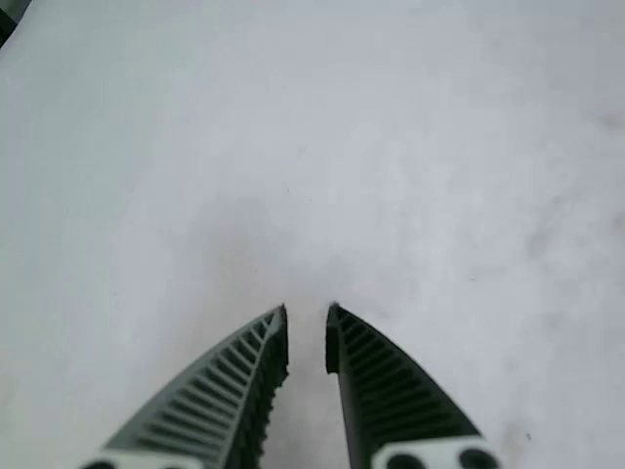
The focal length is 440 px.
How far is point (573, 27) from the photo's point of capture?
19.0cm

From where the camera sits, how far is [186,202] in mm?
219

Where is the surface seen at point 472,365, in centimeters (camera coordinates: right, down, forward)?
(5.1, 4.2, 14.2)

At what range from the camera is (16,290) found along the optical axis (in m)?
0.231

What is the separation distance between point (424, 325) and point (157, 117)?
0.639 ft

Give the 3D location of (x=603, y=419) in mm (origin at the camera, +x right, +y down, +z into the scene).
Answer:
(82, 52, 125)

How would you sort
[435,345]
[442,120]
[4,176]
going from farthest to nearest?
1. [4,176]
2. [442,120]
3. [435,345]

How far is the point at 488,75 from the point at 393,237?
0.284 feet

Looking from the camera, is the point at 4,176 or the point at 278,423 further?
the point at 4,176

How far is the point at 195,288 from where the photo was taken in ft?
0.633

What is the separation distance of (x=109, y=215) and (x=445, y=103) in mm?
176

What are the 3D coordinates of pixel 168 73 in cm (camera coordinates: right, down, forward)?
(-9.0, -10.0, 27.5)

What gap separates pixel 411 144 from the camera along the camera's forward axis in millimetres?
190

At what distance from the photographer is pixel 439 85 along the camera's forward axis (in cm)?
20.0

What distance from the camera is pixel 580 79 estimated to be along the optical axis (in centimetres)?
17.7

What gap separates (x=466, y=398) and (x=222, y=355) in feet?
0.263

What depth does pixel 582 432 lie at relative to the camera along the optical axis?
12.5 centimetres

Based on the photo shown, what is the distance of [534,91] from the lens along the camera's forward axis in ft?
0.597

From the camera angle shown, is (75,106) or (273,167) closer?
(273,167)

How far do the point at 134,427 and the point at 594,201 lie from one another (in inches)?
6.14

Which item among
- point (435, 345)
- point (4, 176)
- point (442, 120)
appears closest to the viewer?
point (435, 345)

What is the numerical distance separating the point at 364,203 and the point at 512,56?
3.67 inches

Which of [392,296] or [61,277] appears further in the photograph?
[61,277]
